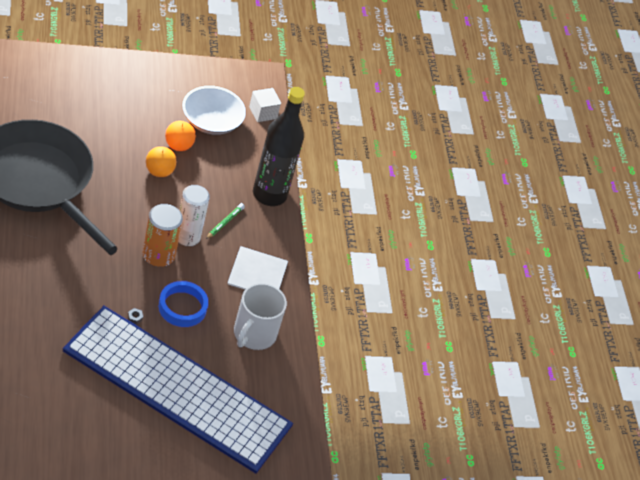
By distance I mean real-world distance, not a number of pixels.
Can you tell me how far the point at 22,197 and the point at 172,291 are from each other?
37.2cm

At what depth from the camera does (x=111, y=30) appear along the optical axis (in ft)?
14.857

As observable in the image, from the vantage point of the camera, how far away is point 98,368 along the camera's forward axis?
2.656 m

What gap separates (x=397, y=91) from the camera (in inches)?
181.88

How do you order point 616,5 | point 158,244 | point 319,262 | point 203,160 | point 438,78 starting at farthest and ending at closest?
point 616,5 → point 438,78 → point 319,262 → point 203,160 → point 158,244

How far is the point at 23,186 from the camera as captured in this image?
2.914m

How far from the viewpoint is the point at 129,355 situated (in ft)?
8.810

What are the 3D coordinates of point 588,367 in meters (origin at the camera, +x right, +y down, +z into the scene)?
(0.758, 0.360, 4.041)

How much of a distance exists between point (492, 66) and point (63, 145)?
2154 millimetres

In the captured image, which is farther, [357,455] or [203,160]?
[357,455]

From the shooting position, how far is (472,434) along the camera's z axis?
3811 millimetres

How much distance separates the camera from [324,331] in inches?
154.76

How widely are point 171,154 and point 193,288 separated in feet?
1.081

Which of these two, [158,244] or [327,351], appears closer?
[158,244]

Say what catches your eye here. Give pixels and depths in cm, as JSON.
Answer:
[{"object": "mug", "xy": [259, 316], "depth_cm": 282.4}, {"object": "block", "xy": [265, 105], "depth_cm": 314.6}]

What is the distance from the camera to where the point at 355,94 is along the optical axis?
457.0cm

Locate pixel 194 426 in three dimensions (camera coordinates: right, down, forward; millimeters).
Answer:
(-230, 341, 2618)

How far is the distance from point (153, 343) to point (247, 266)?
0.943ft
